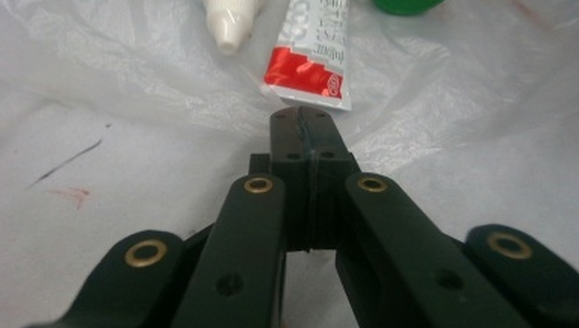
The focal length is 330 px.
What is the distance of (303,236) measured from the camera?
8.2 centimetres

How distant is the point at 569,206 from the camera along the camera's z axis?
11.7cm

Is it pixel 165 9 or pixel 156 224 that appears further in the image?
pixel 165 9

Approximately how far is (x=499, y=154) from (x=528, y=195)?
17mm

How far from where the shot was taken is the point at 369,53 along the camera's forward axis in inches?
5.34

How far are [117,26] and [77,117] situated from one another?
41mm

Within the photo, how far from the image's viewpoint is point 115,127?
0.11m

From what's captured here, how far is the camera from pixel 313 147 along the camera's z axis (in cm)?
8.4

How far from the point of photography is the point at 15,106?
0.354 feet

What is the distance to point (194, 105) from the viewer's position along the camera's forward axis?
0.378 ft

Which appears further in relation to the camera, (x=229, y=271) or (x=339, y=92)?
(x=339, y=92)

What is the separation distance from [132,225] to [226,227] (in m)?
0.05

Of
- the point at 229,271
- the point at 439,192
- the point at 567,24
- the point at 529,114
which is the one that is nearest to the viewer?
the point at 229,271

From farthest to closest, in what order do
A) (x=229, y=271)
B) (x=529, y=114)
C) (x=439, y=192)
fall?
(x=529, y=114), (x=439, y=192), (x=229, y=271)

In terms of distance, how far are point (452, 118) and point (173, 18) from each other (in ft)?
0.38

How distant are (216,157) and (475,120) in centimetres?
9.9

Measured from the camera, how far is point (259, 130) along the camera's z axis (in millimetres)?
114

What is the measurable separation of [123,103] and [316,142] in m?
0.07

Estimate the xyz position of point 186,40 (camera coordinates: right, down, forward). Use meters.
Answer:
(-0.040, -0.048, 0.126)

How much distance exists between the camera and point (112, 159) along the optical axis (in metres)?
0.10

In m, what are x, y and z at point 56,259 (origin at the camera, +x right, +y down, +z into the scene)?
(-0.065, 0.027, 0.090)

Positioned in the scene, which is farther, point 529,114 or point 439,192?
point 529,114

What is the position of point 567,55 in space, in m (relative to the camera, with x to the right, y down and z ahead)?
(0.125, -0.049, 0.150)
